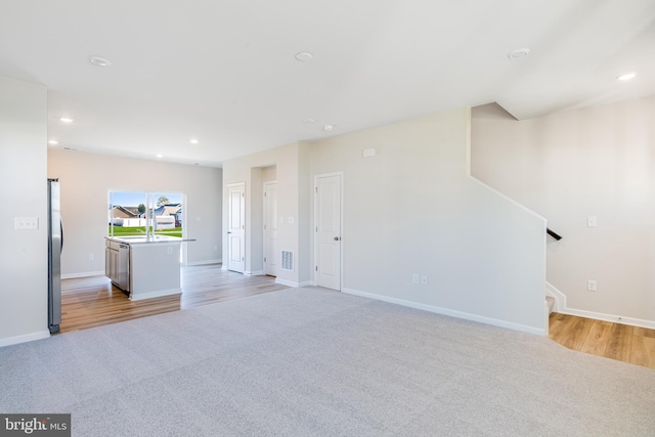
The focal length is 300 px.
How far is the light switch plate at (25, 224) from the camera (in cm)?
329.3
